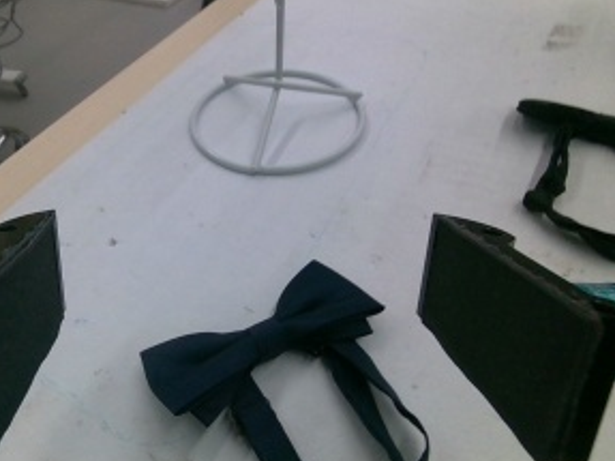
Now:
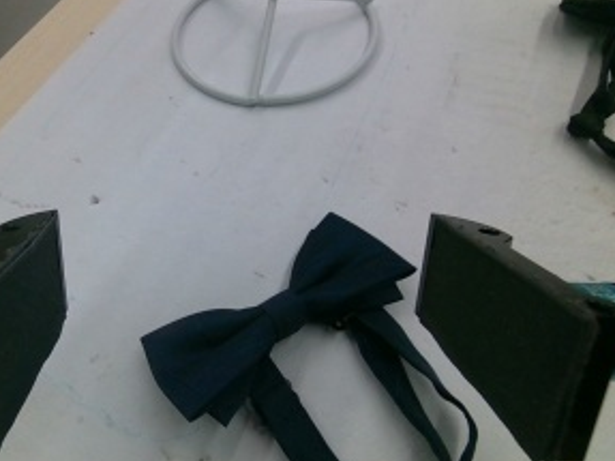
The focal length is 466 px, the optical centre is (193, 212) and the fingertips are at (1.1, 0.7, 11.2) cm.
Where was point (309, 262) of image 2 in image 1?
[292, 297]
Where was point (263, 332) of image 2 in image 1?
[246, 350]
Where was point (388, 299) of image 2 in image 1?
[359, 332]
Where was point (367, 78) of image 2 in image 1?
[354, 156]
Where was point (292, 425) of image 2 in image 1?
[268, 435]
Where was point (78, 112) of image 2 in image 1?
[105, 172]
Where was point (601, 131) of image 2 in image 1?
[550, 205]
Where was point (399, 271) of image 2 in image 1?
[370, 308]
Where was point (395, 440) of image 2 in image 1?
[361, 457]
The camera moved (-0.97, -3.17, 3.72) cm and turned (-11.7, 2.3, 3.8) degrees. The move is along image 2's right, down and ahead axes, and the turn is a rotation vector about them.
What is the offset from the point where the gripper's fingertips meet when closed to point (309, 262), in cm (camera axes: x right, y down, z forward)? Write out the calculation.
Same point in image 1: (292, 297)
Lens distortion: small
Without the rotation = (292, 297) rotated by (11.7, -2.3, -3.8) degrees = (273, 195)
Shift in y = 195 - 262 = -67 px
Pixels from centre = 195 - 212 = -17 px
Depth = (focal length * move down - pixels from centre * move ahead) / shift = (466 * (-3.17) - (-17) * 3.72) / (-67) = (-1477.22 - (-63.24)) / (-67) = -1413.98 / (-67) = 21.1 cm
Right of the camera = (x - centre x) * depth / focal length = (309 - 193) * 21.1 / 466 = 5.3 cm
Down from the camera = (y - centre y) * depth / focal length = (262 - 212) * 21.1 / 466 = 2.3 cm
From the fingertips = (right, down, depth) - fingertips = (5.3, 2.3, 21.1) - (1.1, 0.7, 11.2) = (4.2, 1.6, 9.9) cm
Between the fingers? no
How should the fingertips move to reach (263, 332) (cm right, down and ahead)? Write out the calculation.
Same point in image 1: (246, 350)
Lens distortion: small
Without the rotation = (246, 350) rotated by (11.7, -2.3, -3.8) degrees = (231, 248)
Shift in y = 248 - 332 = -84 px
Pixels from centre = 248 - 212 = 36 px
Depth = (focal length * move down - pixels from centre * move ahead) / shift = (466 * (-3.17) - 36 * 3.72) / (-84) = (-1477.22 - 133.92) / (-84) = -1611.14 / (-84) = 19.2 cm
Right of the camera = (x - centre x) * depth / focal length = (263 - 193) * 19.2 / 466 = 2.9 cm
Down from the camera = (y - centre y) * depth / focal length = (332 - 212) * 19.2 / 466 = 4.9 cm
From the fingertips = (right, down, depth) - fingertips = (2.9, 4.9, 19.2) - (1.1, 0.7, 11.2) = (1.8, 4.2, 8.0) cm
Between the fingers? no
